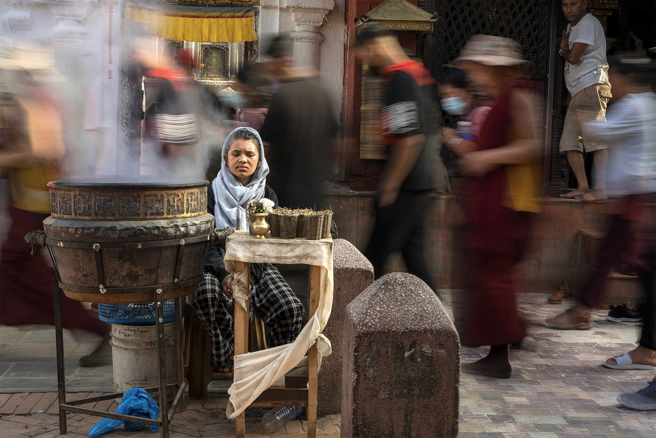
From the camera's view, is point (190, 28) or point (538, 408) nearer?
point (538, 408)

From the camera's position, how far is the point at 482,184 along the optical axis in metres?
4.75

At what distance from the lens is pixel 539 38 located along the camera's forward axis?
8.28 metres

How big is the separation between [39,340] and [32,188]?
125 cm

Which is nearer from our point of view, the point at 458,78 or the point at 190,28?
the point at 458,78

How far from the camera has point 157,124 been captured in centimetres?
660

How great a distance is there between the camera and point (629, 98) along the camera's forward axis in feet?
16.2

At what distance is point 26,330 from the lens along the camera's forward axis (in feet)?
18.9

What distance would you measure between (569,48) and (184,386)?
585 centimetres

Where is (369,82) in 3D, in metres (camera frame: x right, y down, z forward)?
(0.46, -1.49, 7.68)

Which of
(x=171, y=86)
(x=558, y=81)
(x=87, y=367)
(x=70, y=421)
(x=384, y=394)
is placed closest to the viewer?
(x=384, y=394)

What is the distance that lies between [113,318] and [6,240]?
147 centimetres

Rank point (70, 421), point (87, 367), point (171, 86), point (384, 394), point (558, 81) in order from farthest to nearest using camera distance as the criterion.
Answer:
point (558, 81) > point (171, 86) > point (87, 367) > point (70, 421) > point (384, 394)

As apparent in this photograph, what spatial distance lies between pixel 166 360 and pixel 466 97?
3.33m

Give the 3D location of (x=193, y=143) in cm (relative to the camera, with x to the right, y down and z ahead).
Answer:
(-126, -71, 657)

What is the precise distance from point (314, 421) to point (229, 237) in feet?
3.50

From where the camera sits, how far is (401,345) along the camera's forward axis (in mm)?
2463

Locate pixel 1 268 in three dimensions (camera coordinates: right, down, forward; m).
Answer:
(-2.35, 0.36, 5.07)

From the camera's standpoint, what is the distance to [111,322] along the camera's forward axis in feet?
13.7

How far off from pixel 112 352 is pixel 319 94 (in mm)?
2463

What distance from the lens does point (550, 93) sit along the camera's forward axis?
8.36 m

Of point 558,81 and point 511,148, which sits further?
point 558,81

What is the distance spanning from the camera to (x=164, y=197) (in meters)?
3.48
